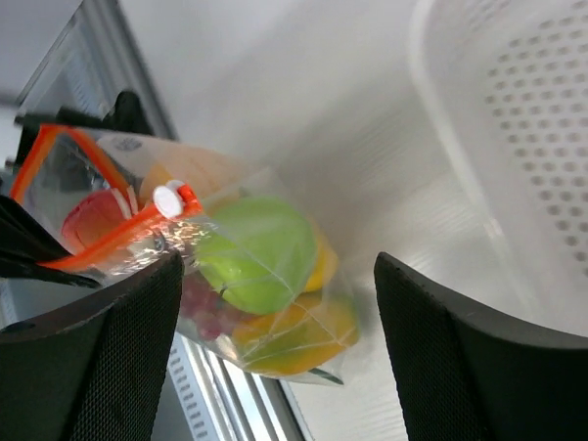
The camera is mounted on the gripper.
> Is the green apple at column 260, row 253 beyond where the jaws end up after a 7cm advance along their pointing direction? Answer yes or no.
No
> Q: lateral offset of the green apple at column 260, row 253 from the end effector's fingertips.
Left 1.0cm
